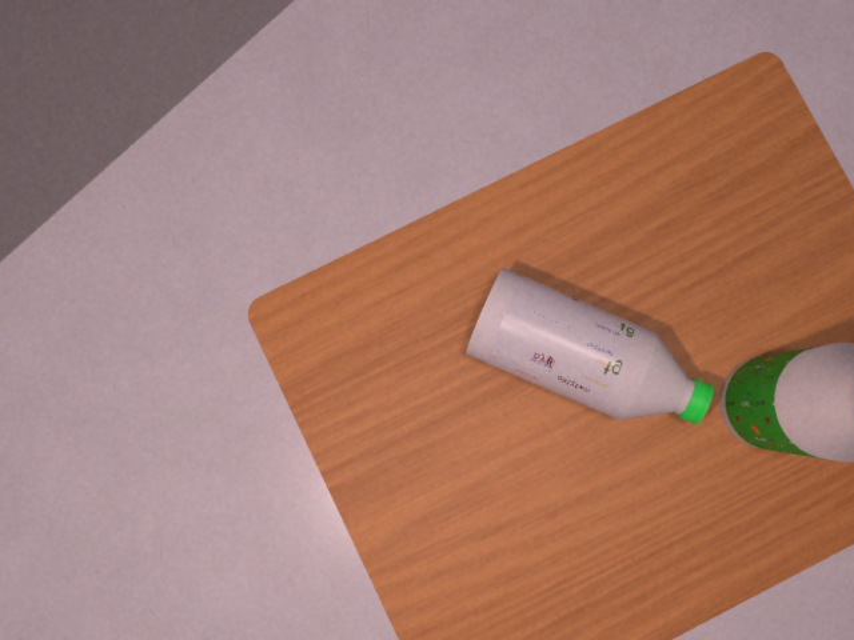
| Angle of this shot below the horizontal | 82 degrees |
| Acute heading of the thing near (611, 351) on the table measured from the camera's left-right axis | 24 degrees |
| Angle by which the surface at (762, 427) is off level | 90 degrees |
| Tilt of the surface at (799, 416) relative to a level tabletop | 61 degrees |
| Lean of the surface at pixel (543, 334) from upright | 86 degrees |
